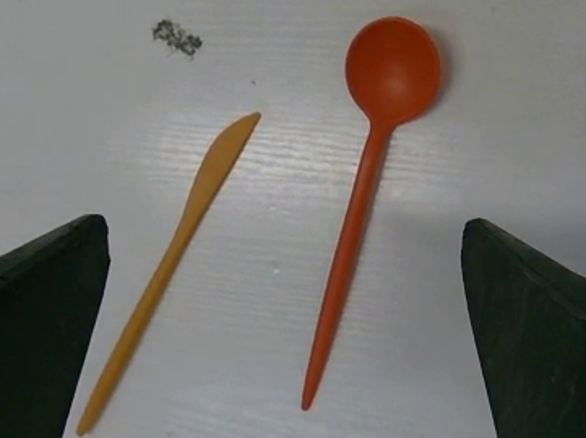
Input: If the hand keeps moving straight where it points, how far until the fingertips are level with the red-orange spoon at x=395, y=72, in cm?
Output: 11.7 cm.
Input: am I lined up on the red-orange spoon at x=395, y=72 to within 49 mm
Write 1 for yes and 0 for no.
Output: 0
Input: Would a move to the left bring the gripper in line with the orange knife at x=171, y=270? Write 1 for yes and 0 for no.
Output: 1
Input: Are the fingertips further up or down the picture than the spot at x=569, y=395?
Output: Up.
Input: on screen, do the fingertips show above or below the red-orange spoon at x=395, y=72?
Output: Below.
